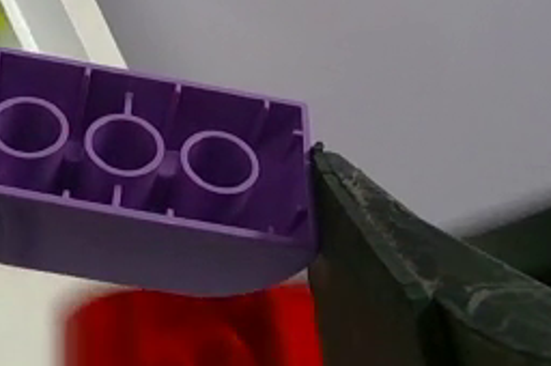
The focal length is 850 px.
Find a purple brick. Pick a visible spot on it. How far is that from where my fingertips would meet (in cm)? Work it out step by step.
Where the fingertips would meet: at (121, 168), depth: about 14.9 cm
Purple brick: at (115, 169), depth: about 14.3 cm
Ahead = object depth - fingertip depth = 14.3 - 14.9 = -0.6 cm
Right of the fingertips: about -0.1 cm
Down from the fingertips: about -0.1 cm
Total distance = sqrt(ahead^2 + right^2 + down^2) = sqrt((-0.6)^2 + (-0.1)^2 + (-0.1)^2) = 0.6 cm
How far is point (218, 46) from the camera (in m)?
0.82
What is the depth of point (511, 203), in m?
0.76
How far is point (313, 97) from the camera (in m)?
0.80
